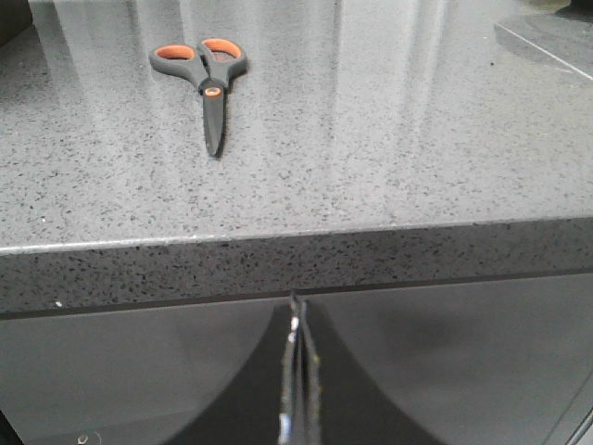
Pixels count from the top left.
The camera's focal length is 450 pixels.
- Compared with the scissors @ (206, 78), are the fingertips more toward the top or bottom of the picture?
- Bottom.
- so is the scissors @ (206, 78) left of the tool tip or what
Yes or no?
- Yes.
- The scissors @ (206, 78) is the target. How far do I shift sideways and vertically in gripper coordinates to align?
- Left: 2.7 in / up: 1.8 in.
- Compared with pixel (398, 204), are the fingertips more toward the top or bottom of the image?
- Bottom.
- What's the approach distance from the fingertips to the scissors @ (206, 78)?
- Roughly 10.4 in.
